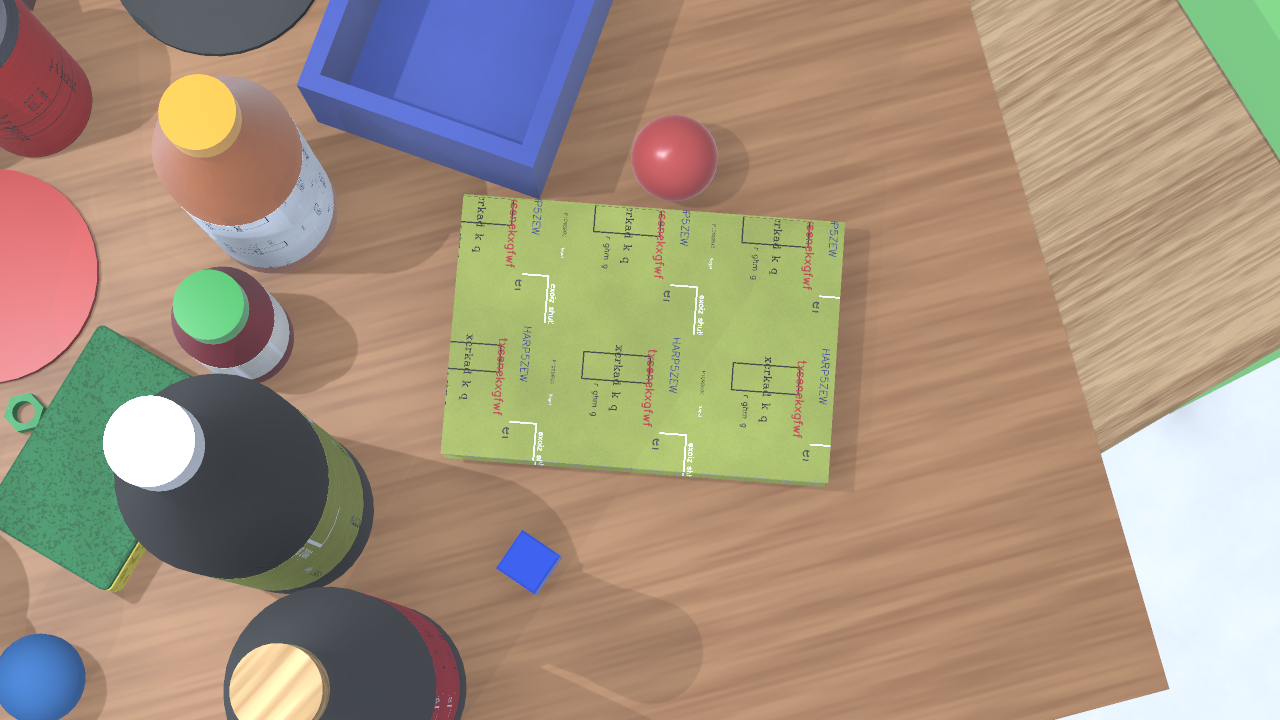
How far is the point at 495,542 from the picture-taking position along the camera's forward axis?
3.404 feet

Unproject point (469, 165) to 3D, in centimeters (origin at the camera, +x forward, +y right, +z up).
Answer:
(103.9, -7.8, 8.9)

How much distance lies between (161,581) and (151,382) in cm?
9.2

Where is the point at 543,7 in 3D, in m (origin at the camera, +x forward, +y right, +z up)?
(1.070, -0.045, 0.166)

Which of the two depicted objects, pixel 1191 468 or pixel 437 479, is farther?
pixel 1191 468

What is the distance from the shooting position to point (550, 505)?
104.0cm

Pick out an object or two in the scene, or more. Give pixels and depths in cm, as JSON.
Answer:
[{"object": "bottle", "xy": [243, 172], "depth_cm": 90.8}, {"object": "book", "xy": [644, 340], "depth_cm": 103.0}]

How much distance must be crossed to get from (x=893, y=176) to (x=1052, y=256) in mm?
82

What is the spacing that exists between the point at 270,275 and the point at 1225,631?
897mm

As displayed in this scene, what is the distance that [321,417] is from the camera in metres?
1.046

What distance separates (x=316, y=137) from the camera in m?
1.064

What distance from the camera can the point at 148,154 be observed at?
1063mm

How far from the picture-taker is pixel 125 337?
1022 millimetres

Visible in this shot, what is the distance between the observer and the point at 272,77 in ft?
3.505

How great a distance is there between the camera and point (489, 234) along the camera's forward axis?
1037 mm

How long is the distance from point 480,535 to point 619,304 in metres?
0.123

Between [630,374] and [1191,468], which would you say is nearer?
[630,374]

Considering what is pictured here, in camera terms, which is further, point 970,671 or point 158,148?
point 970,671
